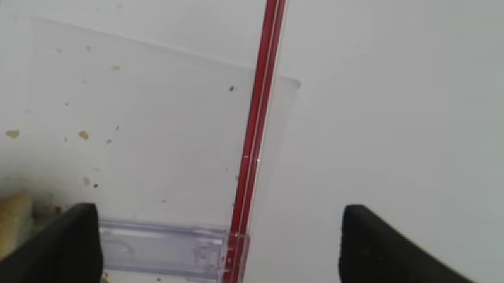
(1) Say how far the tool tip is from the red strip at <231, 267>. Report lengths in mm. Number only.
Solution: 182
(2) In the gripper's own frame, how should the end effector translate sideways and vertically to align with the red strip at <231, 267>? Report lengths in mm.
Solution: 8 right / 124 down
